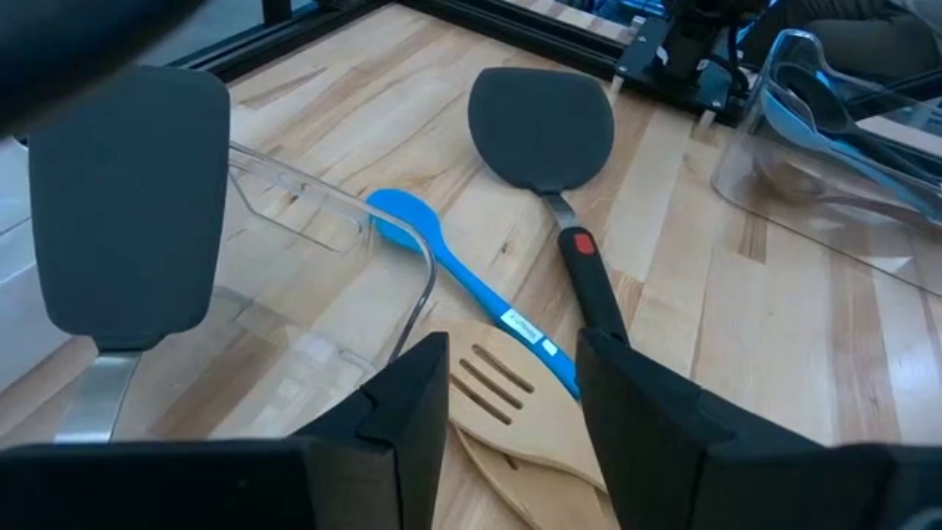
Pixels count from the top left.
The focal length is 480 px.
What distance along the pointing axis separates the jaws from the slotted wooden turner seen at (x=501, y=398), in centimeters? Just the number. 12.0
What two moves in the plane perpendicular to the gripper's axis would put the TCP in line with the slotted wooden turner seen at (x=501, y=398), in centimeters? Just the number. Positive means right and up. (0.4, -9.7)
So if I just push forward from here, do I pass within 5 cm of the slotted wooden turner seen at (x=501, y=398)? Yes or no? no
